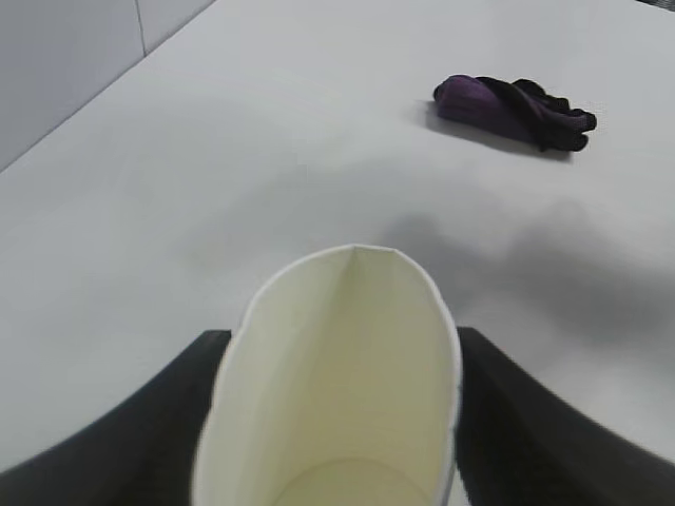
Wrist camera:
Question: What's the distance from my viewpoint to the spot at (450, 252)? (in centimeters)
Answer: Around 36.5 centimeters

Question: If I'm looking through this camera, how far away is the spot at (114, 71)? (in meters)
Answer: Around 0.452 meters

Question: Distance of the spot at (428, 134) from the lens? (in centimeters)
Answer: Around 43.6 centimeters

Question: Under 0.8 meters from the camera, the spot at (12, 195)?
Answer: Yes

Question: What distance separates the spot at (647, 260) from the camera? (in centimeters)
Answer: Around 37.6 centimeters

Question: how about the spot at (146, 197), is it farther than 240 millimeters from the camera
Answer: Yes

